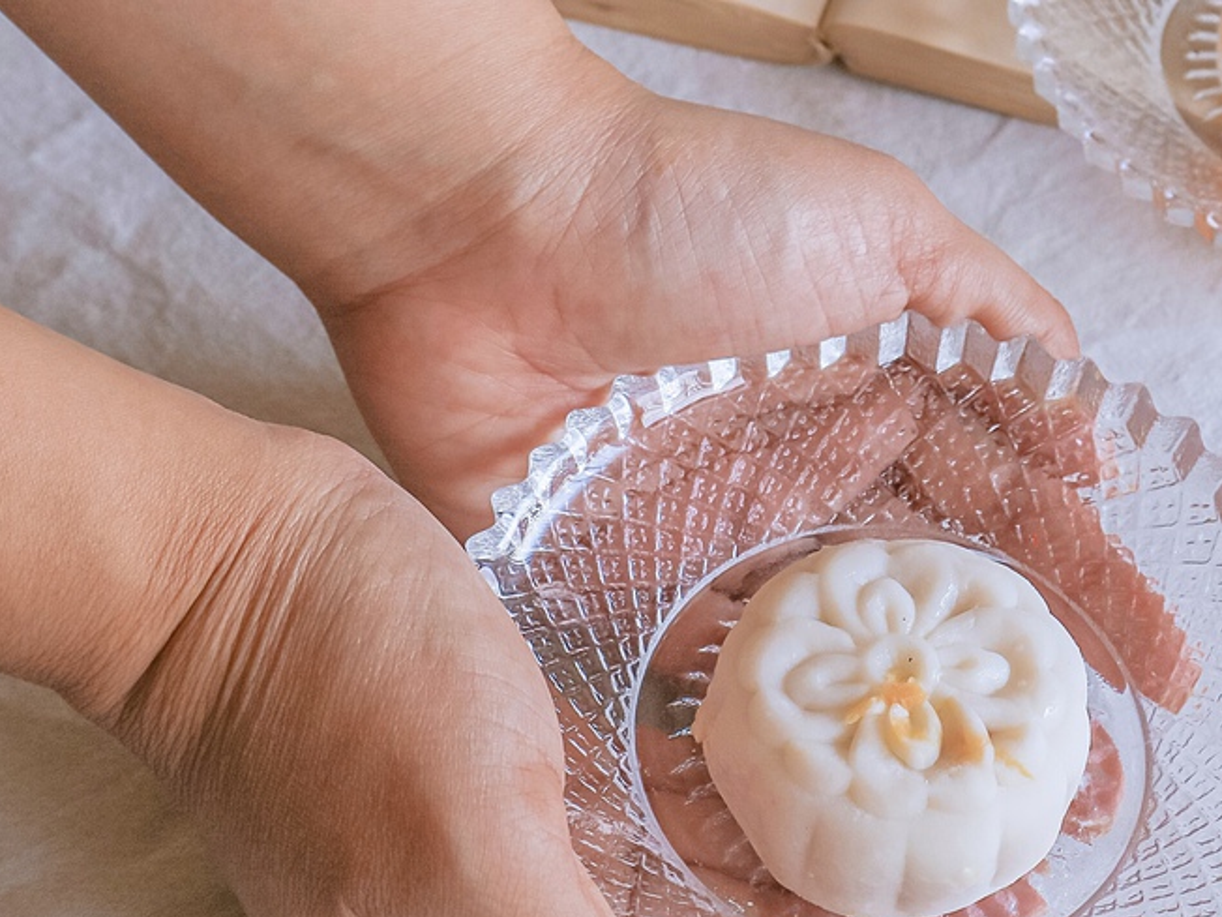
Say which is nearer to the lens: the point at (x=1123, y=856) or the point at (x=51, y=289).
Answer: the point at (x=1123, y=856)
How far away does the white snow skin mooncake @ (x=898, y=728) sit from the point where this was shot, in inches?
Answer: 18.2 in
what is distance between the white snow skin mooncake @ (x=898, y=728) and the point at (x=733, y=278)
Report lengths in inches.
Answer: 4.3 in
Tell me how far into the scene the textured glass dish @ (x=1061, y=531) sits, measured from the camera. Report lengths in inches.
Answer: 19.9 in
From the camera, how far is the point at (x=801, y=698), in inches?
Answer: 18.5 in
